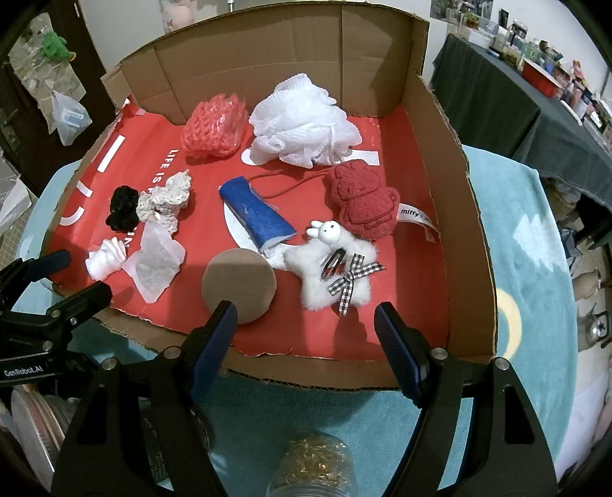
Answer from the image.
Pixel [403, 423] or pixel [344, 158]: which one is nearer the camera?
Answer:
Pixel [403, 423]
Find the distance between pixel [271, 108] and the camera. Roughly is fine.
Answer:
7 in
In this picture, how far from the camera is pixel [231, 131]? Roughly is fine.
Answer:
8 in
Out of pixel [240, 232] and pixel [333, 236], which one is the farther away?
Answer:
Pixel [240, 232]
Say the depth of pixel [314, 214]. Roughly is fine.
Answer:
7 in
